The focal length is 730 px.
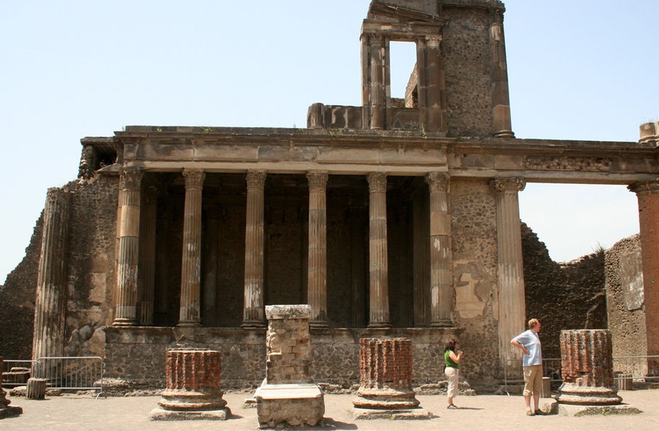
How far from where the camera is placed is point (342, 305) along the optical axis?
25.1 metres

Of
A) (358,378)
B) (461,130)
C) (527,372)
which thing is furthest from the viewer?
(461,130)

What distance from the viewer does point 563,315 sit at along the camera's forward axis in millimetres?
26530

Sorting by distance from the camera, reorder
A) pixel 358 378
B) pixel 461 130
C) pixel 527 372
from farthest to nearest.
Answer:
pixel 461 130, pixel 358 378, pixel 527 372

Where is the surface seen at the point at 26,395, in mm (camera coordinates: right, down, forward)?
(-7176, 4265, 17318)

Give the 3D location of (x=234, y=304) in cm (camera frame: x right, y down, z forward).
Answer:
(-317, 298, 2453)

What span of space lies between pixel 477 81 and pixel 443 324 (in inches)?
308

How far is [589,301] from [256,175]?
14028mm

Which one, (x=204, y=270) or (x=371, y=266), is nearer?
(x=371, y=266)

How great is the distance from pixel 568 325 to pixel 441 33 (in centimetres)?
1166

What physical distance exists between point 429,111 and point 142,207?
884 centimetres

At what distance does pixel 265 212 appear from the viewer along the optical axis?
989 inches

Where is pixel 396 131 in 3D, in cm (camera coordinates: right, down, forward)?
(186, -233, 2032)

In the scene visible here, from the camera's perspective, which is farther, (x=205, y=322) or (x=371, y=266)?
(x=205, y=322)

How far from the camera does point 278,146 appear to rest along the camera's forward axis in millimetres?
20033

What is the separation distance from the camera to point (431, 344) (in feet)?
62.3

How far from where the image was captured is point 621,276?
25549 mm

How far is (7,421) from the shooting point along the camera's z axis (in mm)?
12086

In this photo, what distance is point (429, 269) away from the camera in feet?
69.5

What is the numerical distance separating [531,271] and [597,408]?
1472cm

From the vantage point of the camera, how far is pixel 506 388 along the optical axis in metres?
19.0

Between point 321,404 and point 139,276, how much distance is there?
11.0 meters

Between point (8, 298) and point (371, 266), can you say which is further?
point (8, 298)
